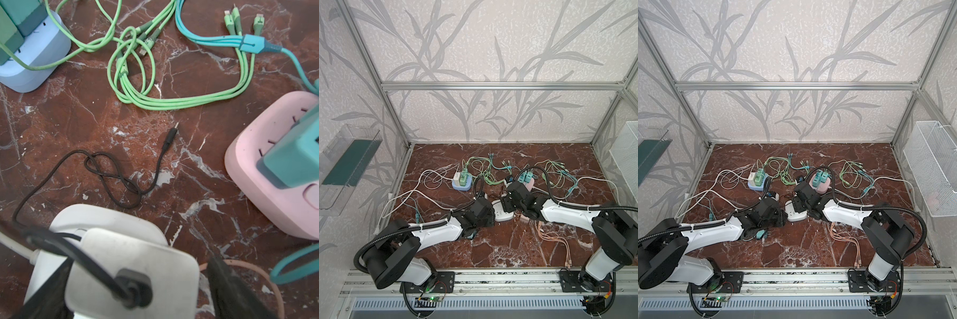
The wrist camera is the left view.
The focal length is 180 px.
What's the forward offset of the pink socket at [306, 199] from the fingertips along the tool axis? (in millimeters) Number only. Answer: 44
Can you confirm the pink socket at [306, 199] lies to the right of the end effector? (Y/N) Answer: Y
